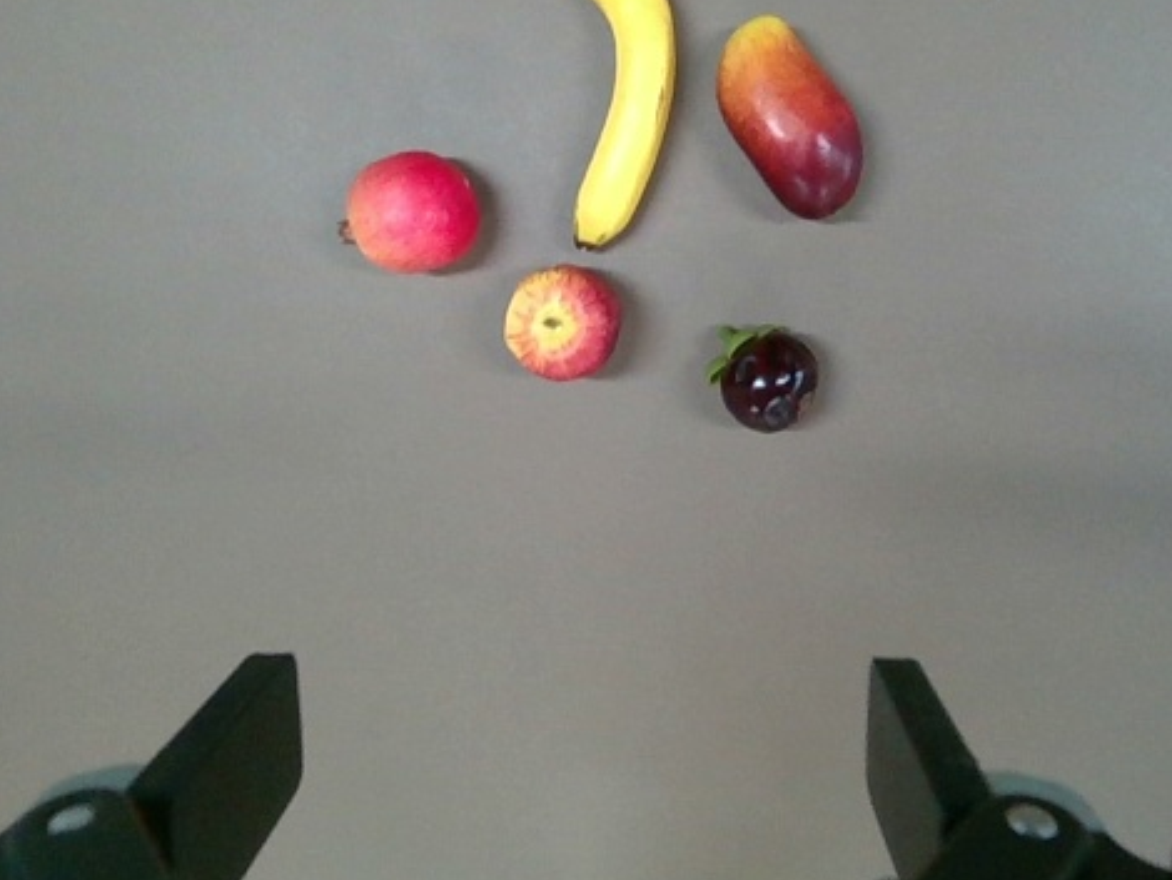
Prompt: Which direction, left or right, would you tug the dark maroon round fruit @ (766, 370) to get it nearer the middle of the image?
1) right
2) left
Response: 2

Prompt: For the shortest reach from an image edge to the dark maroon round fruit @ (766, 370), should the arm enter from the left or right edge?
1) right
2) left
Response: 1

